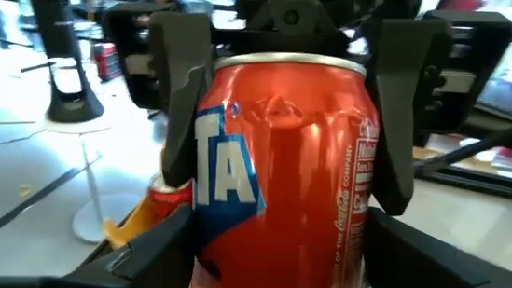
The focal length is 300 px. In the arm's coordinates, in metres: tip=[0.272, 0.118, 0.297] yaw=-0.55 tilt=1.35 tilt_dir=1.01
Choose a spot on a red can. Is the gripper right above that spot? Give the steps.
Red can: pixel (165, 196)
Going straight down, the gripper lands at: (267, 222)
Offset right in the image ~ -0.106 m
Offset up in the image ~ 0.253 m
Image right, in the arm's axes = (cos(yaw), sin(yaw)) = (cos(-0.55), sin(-0.55)) = (0.853, -0.523)
Image up, in the arm's axes = (-sin(yaw), cos(yaw)) = (0.523, 0.853)
Move = offset right * image right + offset up * image up = -0.106 * (0.853, -0.523) + 0.253 * (0.523, 0.853) = (0.042, 0.271) m
New position = tip + move = (0.272, 0.118) + (0.042, 0.271) = (0.314, 0.389) m
Length of the move = sqrt(0.042**2 + 0.271**2) = 0.274 m
Lined up (within 0.02 m)? 0.274 >= 0.02, so no
